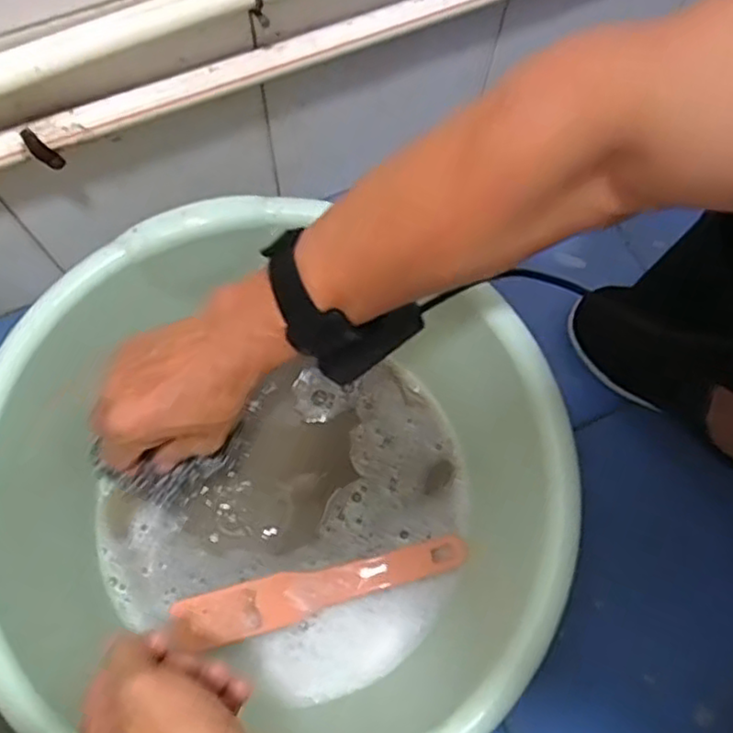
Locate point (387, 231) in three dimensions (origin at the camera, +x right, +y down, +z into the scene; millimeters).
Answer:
(9, -61, 309)

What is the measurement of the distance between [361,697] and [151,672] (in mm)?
228

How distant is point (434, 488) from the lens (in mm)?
556

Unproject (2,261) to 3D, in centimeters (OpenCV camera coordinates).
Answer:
(-29.1, -8.4, 54.5)

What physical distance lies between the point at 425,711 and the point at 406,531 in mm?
130

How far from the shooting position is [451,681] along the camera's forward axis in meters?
0.505

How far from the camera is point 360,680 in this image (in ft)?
1.657

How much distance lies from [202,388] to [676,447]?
0.402 m

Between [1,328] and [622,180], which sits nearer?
[622,180]

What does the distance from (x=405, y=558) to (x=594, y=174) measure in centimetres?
35.1

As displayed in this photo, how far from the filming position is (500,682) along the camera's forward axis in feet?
1.282

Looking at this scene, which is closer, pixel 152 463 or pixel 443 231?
pixel 443 231

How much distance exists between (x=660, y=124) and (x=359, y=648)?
0.424 m

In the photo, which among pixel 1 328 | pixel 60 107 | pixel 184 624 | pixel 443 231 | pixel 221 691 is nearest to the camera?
pixel 443 231

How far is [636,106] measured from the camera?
0.751 ft

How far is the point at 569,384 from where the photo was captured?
609 mm

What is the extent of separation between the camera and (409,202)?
11.60 inches

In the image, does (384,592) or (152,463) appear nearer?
(152,463)

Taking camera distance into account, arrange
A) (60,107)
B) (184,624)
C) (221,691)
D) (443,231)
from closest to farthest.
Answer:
(443,231), (221,691), (60,107), (184,624)

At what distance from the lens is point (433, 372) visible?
566mm

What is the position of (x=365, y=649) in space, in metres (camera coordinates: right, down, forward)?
(-0.001, 0.214, 0.513)

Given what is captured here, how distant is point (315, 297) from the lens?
0.349 m

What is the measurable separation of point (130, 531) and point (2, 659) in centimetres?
16.3
